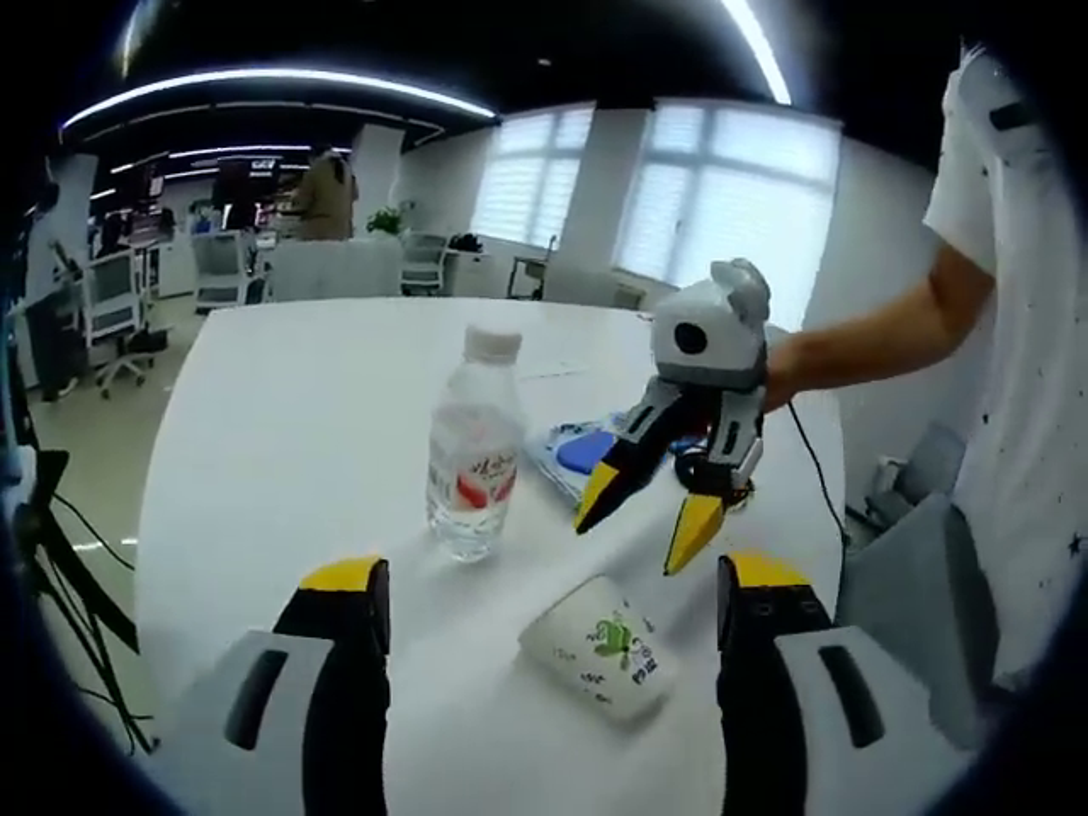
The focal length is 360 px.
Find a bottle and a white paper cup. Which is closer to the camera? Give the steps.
Bottle: at (478, 424), depth ≈ 20.3 cm
White paper cup: at (590, 638), depth ≈ 16.0 cm
Comparison: 16.0 < 20.3
Closer: white paper cup
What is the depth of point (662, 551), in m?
0.308
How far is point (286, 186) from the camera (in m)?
3.454
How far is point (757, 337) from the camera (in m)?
0.206
